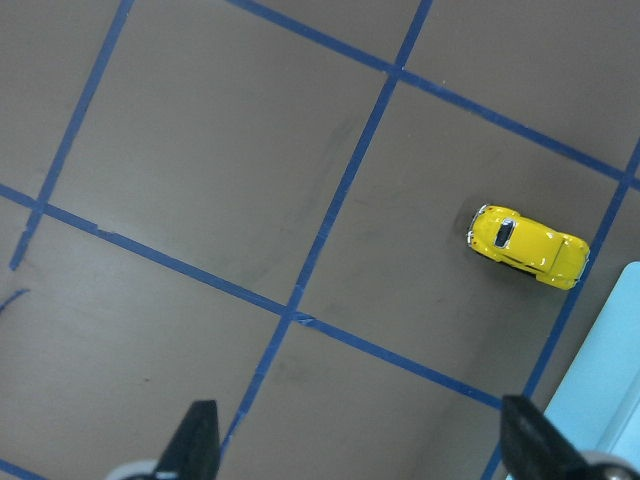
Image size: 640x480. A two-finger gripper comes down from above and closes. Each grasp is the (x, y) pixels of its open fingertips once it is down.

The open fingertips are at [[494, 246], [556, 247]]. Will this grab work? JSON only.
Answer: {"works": false, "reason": "too_narrow"}

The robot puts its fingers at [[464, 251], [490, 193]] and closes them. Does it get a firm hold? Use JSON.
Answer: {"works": false, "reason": "slips"}

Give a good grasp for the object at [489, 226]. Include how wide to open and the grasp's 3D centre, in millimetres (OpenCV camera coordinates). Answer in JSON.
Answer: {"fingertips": [[510, 279], [539, 214]], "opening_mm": 66, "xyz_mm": [183, 10, 424]}

